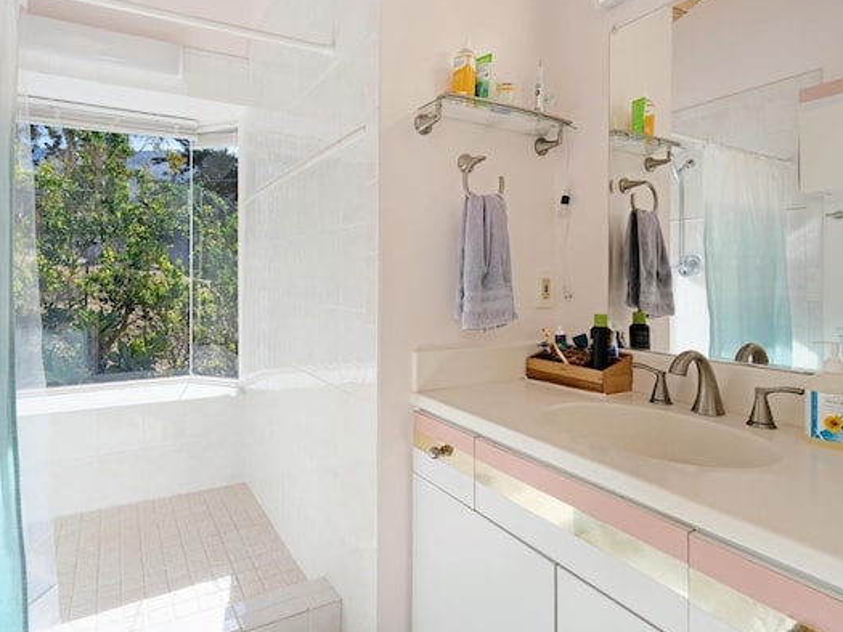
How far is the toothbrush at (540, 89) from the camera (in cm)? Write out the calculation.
Opposite edges: (540, 61), (540, 111)
Real size across the view: about 15.7 cm
Size in the image = 111 - 61 = 50 px
Focal length: about 480 px
Depth = focal length * real size / size in the image = 480 * 15.7 / 50 = 150.7 cm
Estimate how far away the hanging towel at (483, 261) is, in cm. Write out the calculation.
Opposite edges: (487, 194), (487, 330)
Real size across the view: about 39.7 cm
Size in the image = 330 - 194 = 136 px
Depth = focal length * real size / size in the image = 480 * 39.7 / 136 = 140.1 cm
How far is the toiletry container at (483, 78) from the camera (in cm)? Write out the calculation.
Opposite edges: (485, 53), (482, 98)
Real size across the view: about 13.1 cm
Size in the image = sqrt((485 - 482)^2 + (98 - 53)^2) = 45 px
Depth = focal length * real size / size in the image = 480 * 13.1 / 45 = 139.7 cm
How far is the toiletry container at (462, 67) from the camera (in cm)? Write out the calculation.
Opposite edges: (466, 44), (464, 96)
Real size across the view: about 14.9 cm
Size in the image = sqrt((466 - 464)^2 + (96 - 44)^2) = 52 px
Depth = focal length * real size / size in the image = 480 * 14.9 / 52 = 137.5 cm
